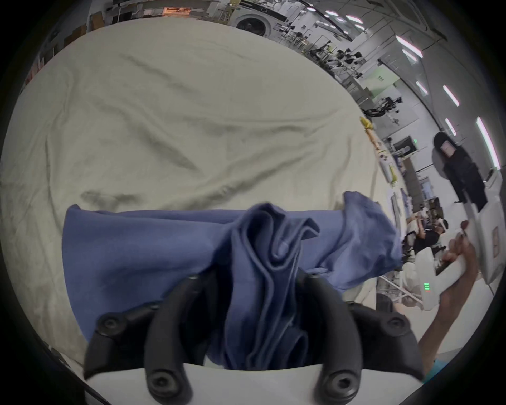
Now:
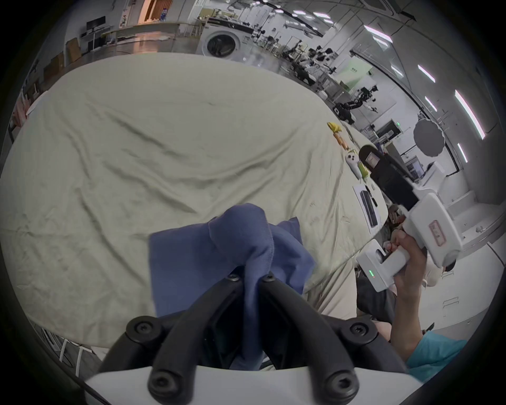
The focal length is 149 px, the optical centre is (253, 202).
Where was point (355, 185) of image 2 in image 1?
[387, 187]
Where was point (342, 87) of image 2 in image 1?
[367, 94]
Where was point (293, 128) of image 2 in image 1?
[331, 107]
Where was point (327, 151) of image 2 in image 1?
[363, 143]
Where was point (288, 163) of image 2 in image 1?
[330, 140]
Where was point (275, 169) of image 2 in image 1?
[317, 141]
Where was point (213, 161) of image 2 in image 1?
[238, 107]
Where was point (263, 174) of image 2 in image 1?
[303, 142]
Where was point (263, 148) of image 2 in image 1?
[303, 114]
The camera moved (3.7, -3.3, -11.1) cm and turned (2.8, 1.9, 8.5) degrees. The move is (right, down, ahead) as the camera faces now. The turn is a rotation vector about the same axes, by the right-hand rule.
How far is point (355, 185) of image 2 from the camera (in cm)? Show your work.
Same point in image 1: (387, 187)
Lens distortion: too large to triangulate
Depth by eye ≈ 55.5 cm
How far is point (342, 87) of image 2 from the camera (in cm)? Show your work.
Same point in image 1: (367, 94)
Lens distortion: too large to triangulate
Depth by eye ≈ 328.0 cm
